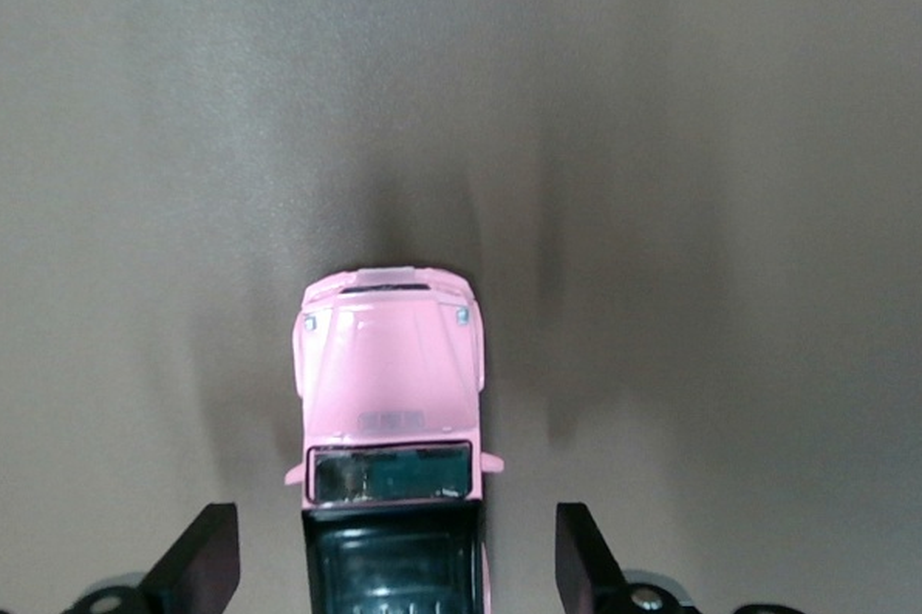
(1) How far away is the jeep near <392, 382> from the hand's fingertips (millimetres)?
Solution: Around 48 millimetres to the jeep near <392, 382>.
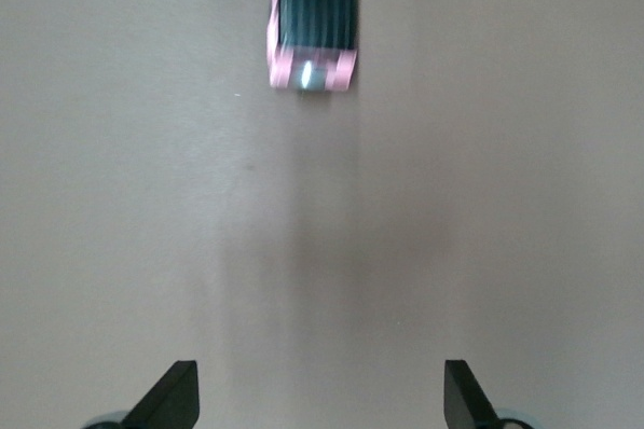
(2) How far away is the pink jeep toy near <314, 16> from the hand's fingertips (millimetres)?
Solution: Around 196 millimetres to the pink jeep toy near <314, 16>.
